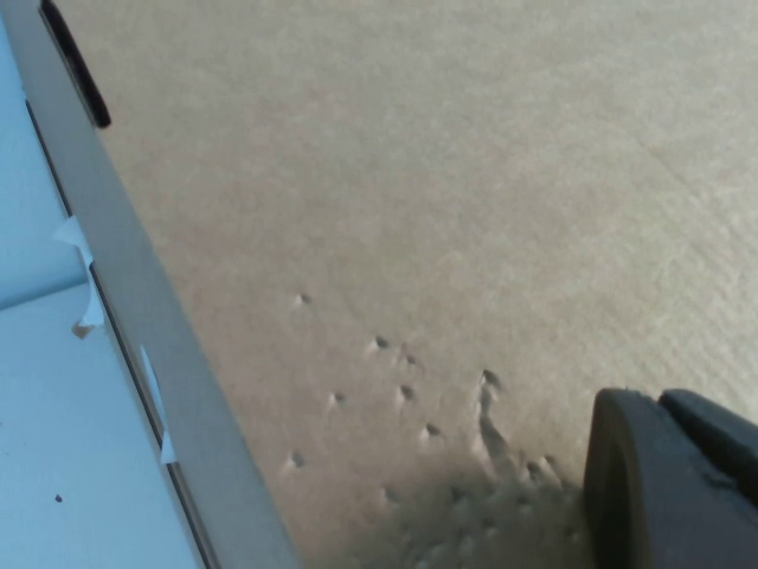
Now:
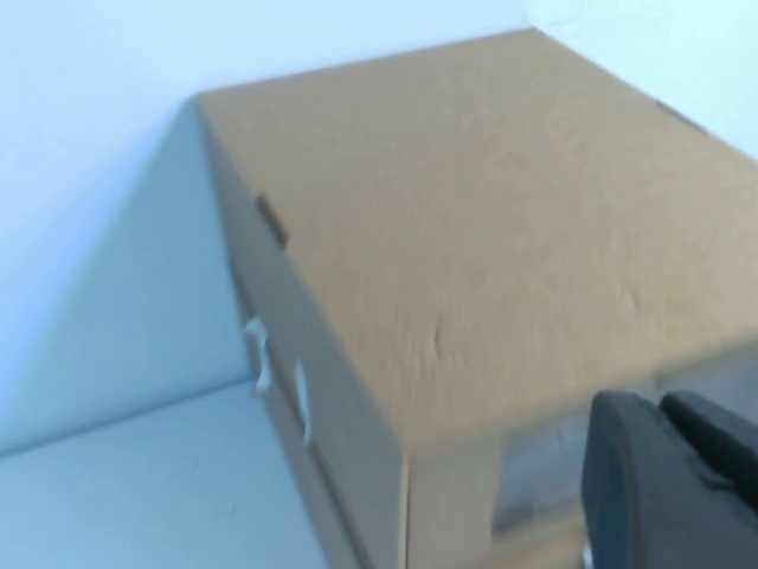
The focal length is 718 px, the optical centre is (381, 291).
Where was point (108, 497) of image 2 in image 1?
out of view
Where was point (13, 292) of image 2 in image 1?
out of view
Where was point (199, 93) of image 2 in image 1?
out of view
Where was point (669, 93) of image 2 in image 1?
out of view
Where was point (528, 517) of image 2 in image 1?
out of view
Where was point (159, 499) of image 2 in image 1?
out of view
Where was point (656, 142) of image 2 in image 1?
out of view
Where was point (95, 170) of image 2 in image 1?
out of view
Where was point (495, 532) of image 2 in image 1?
out of view
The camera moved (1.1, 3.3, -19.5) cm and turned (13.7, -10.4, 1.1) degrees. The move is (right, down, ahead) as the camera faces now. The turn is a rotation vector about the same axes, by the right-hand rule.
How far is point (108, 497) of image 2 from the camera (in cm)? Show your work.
Same point in image 1: out of view, so can't triangulate
Depth ≈ 62.2 cm
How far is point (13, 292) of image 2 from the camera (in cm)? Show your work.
Same point in image 1: out of view, so can't triangulate
Depth ≈ 57.1 cm
